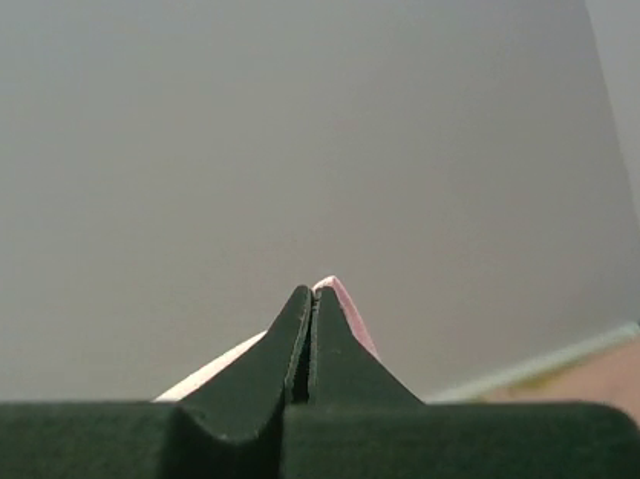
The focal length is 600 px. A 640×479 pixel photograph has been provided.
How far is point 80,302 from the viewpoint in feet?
2.532

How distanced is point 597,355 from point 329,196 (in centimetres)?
37.8

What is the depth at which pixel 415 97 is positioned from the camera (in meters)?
0.667

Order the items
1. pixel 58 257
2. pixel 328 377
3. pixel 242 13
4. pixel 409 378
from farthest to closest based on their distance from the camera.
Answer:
pixel 409 378 → pixel 58 257 → pixel 242 13 → pixel 328 377

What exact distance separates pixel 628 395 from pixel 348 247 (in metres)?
0.367

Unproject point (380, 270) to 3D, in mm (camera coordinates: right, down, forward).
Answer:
(78, 39, 775)

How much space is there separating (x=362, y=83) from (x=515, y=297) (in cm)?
36.7

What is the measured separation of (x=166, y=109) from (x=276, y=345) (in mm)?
597

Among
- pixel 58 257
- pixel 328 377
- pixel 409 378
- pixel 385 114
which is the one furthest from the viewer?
pixel 409 378

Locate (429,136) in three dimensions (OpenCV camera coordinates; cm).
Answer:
(12.7, -11.9, 69.1)

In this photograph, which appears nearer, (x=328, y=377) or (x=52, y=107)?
(x=328, y=377)

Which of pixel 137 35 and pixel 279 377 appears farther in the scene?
pixel 137 35

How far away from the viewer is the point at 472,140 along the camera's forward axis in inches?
27.38

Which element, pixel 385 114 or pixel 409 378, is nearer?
pixel 385 114

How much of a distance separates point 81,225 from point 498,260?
52.1 centimetres

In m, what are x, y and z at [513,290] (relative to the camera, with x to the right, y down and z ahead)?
(0.261, 0.068, 0.803)

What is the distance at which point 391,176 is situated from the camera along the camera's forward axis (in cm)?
71.3

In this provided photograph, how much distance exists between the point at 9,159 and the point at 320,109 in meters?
0.352

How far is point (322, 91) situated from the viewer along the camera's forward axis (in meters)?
0.658

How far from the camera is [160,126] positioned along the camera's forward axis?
2.190 feet

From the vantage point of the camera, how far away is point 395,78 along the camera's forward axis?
65.6cm

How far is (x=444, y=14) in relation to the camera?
2.051ft

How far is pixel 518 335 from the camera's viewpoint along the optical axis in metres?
0.842
